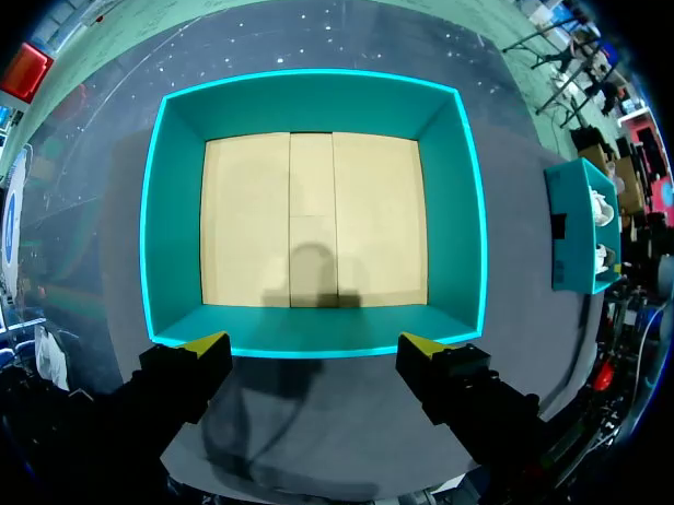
Of point (x=229, y=167) and point (x=488, y=271), the camera is farther from point (x=488, y=271).
Looking through the camera, point (x=306, y=373) is about 34 centimeters away.
The cardboard floor seen at (x=311, y=216) lies at a distance from point (x=327, y=228) of about 3 centimeters.
The scene depth at point (x=353, y=169) is 33 centimeters.
